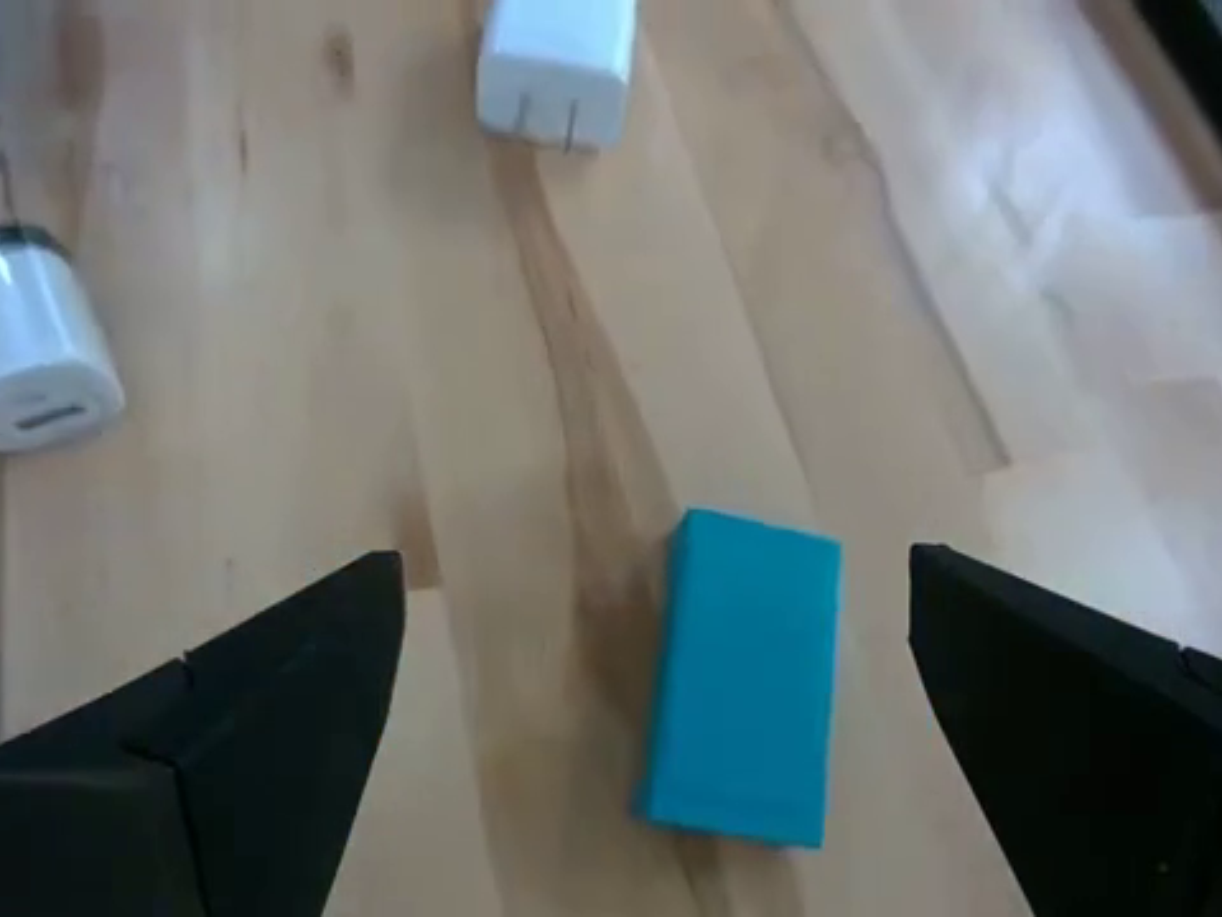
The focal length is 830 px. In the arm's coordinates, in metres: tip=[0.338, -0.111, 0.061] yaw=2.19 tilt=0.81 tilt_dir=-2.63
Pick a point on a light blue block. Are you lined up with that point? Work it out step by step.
Light blue block: pixel (747, 673)
Going straight down, the gripper lands at: (605, 692)
Error right in the picture ~ 0.028 m
Error up in the picture ~ 0.002 m
Picture right, in the arm's axes = (cos(yaw), sin(yaw)) = (cos(2.19), sin(2.19)) = (-0.580, 0.814)
Picture up, in the arm's axes = (-sin(yaw), cos(yaw)) = (-0.814, -0.580)
Move = error right * picture right + error up * picture up = 0.028 * (-0.580, 0.814) + 0.002 * (-0.814, -0.580) = (-0.018, 0.022) m
Goal = tip + move = (0.338, -0.111) + (-0.018, 0.022) = (0.320, -0.089) m
Length of the move = sqrt((-0.018)**2 + 0.022**2) = 0.028 m
Lined up (within 0.02 m)? 0.028 >= 0.02, so no
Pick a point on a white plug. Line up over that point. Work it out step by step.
White plug: pixel (553, 64)
Going straight down, the gripper lands at: (605, 692)
Error right in the picture ~ -0.018 m
Error up in the picture ~ 0.148 m
Picture right, in the arm's axes = (cos(yaw), sin(yaw)) = (cos(2.19), sin(2.19)) = (-0.580, 0.814)
Picture up, in the arm's axes = (-sin(yaw), cos(yaw)) = (-0.814, -0.580)
Move = error right * picture right + error up * picture up = -0.018 * (-0.580, 0.814) + 0.148 * (-0.814, -0.580) = (-0.110, -0.100) m
Goal = tip + move = (0.338, -0.111) + (-0.110, -0.100) = (0.228, -0.211) m
Length of the move = sqrt((-0.110)**2 + (-0.100)**2) = 0.149 m
Lined up to begin with (within 0.02 m)? 0.149 >= 0.02, so no
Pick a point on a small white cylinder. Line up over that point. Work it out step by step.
Small white cylinder: pixel (11, 345)
Going straight down, the gripper lands at: (605, 692)
Error right in the picture ~ -0.120 m
Error up in the picture ~ 0.056 m
Picture right, in the arm's axes = (cos(yaw), sin(yaw)) = (cos(2.19), sin(2.19)) = (-0.580, 0.814)
Picture up, in the arm's axes = (-sin(yaw), cos(yaw)) = (-0.814, -0.580)
Move = error right * picture right + error up * picture up = -0.120 * (-0.580, 0.814) + 0.056 * (-0.814, -0.580) = (0.024, -0.130) m
Goal = tip + move = (0.338, -0.111) + (0.024, -0.130) = (0.362, -0.241) m
Length of the move = sqrt(0.024**2 + (-0.130)**2) = 0.132 m
Lined up to begin with (within 0.02 m)? 0.132 >= 0.02, so no
